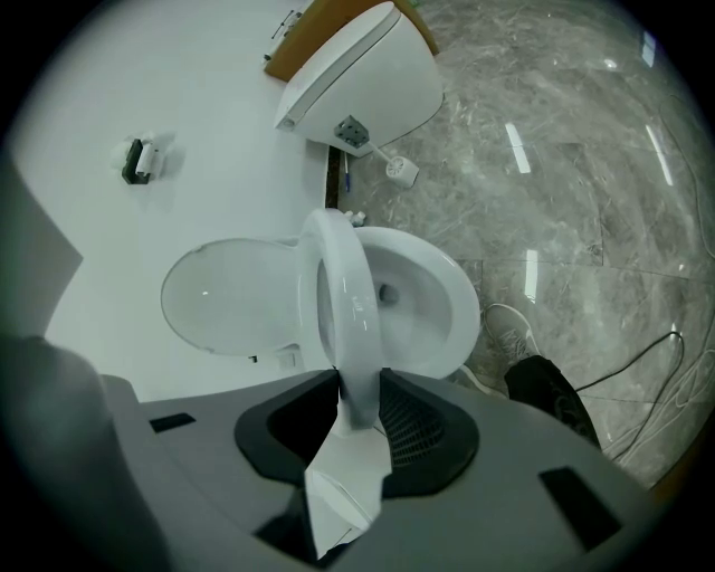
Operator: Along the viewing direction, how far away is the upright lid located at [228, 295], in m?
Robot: Roughly 0.401 meters from the viewpoint.
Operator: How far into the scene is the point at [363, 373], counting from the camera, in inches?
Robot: The camera is 4.1 inches from the point at [363, 373].
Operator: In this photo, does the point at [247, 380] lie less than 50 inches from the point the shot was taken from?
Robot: Yes.
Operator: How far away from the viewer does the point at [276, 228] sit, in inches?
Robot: Maybe 30.0 inches.
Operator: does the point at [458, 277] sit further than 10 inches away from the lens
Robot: No.
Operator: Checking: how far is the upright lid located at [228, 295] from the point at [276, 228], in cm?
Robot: Roughly 48.0 centimeters in a straight line.
